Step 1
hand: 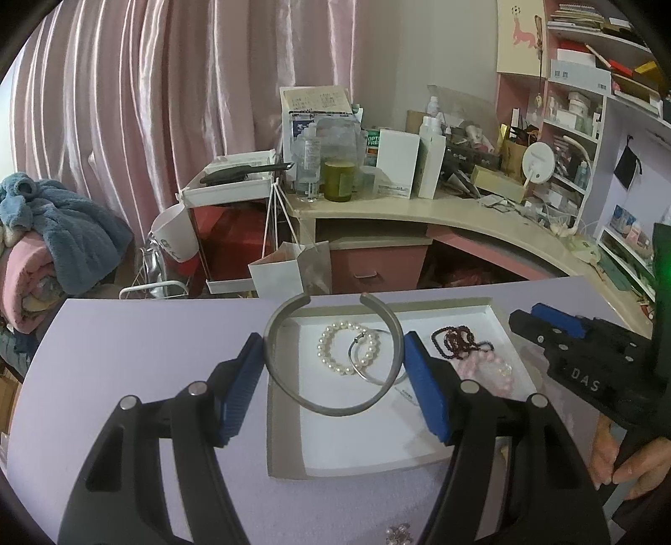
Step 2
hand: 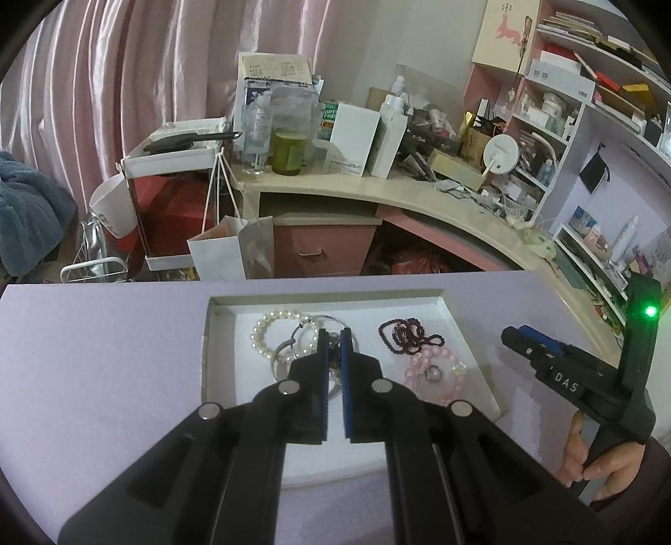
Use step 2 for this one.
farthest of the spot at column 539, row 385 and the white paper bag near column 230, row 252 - the white paper bag near column 230, row 252
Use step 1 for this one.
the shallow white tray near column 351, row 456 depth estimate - 186 millimeters
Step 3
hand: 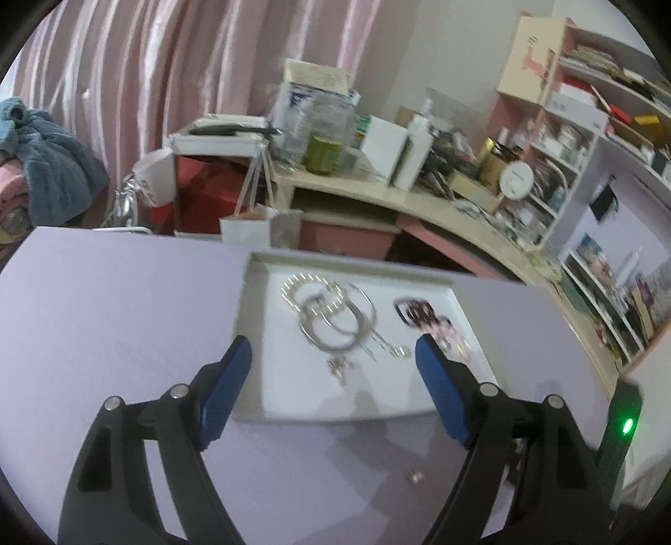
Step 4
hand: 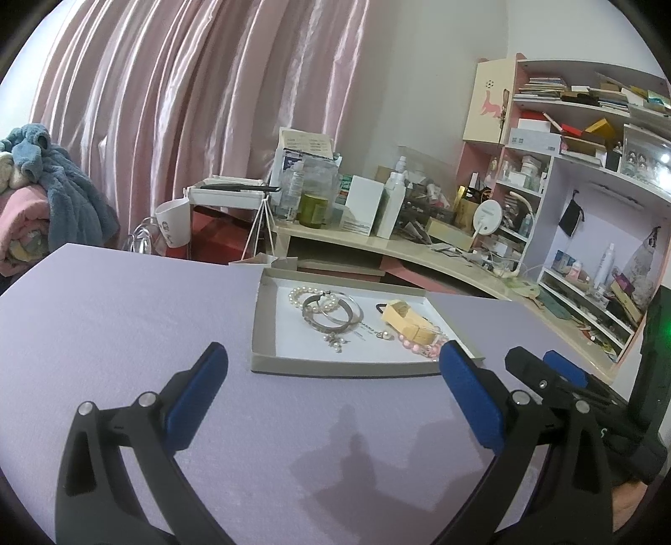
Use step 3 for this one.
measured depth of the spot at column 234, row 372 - 89 millimeters
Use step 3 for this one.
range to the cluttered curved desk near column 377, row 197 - 647 millimeters
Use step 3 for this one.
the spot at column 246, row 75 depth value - 613 millimeters
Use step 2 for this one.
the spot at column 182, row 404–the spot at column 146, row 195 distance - 503 millimeters
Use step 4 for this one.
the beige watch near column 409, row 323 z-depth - 325 millimeters
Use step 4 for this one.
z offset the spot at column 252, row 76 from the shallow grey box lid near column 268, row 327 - 426 millimeters
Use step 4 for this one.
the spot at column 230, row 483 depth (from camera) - 125 millimeters
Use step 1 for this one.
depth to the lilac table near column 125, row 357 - 236 millimeters
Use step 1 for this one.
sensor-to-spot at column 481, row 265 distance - 920 millimeters
